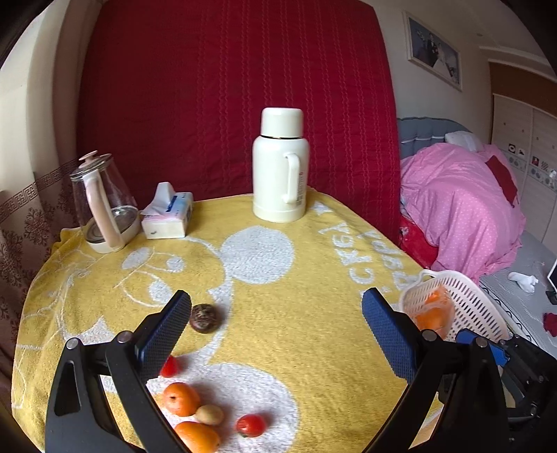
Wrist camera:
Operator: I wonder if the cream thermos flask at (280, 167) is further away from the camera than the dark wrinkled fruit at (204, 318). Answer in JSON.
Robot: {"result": true}
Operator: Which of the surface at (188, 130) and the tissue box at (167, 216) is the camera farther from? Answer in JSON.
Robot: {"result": "surface at (188, 130)"}
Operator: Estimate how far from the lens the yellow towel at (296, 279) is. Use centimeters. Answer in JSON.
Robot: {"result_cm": 33.2}
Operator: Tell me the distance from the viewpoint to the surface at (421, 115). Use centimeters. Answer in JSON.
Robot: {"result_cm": 130.7}
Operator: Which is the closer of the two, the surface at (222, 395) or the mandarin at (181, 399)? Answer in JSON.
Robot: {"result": "mandarin at (181, 399)"}
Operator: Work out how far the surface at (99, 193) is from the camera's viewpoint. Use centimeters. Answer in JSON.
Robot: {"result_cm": 27.1}
